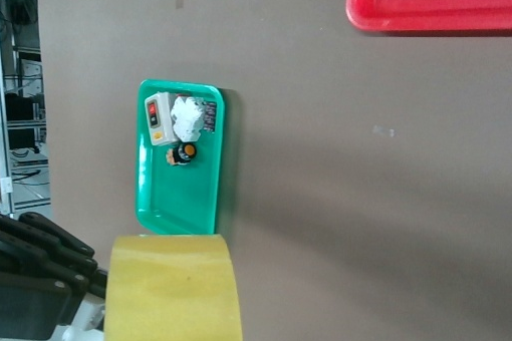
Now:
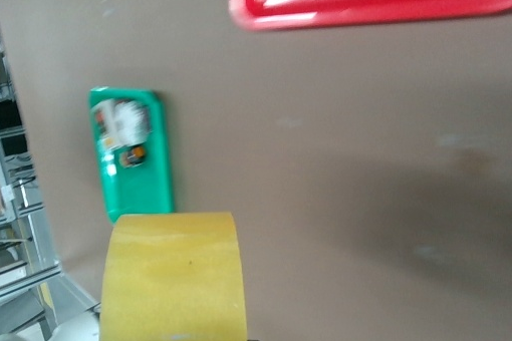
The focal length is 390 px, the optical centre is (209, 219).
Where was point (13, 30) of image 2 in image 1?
[55, 16]
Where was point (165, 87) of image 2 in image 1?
[236, 86]
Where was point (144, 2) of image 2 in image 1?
out of view
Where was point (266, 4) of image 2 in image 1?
[386, 6]
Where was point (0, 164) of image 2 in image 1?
[4, 155]
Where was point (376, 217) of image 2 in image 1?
[480, 237]
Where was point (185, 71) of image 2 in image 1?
[265, 70]
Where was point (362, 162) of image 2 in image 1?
[472, 179]
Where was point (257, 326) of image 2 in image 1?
out of view
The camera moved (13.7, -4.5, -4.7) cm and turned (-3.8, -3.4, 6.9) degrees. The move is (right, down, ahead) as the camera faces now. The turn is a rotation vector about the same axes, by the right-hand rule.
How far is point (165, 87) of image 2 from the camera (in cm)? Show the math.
Same point in image 1: (236, 86)
Lens distortion: small
Corrected for the turn = (236, 86) rotated by (3.8, 3.4, -6.9) degrees = (242, 52)
Disparity in x = 242 - 165 = 77 px
Pixels from centre = 242 - 209 = 33 px
Depth = (focal length × move right - pixels from centre × move ahead) / disparity = (390 × 13.7 - 33 × (-4.7)) / 77 = (5343 - (-155.1)) / 77 = 5498.1 / 77 = 71.4 cm
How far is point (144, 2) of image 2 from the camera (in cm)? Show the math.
Same point in image 1: out of view, so can't triangulate
Depth by eye ≈ 67.9 cm
